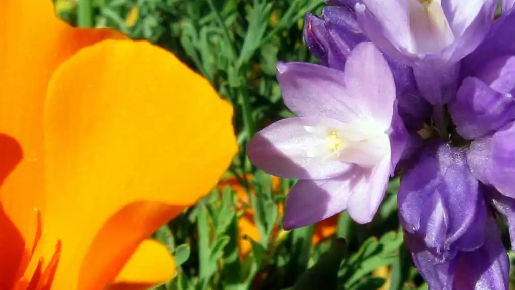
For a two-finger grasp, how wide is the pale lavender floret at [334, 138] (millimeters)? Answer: 21
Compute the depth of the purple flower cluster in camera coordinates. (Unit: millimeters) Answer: 126
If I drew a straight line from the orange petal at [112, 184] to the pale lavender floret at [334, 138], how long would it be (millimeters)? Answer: 26
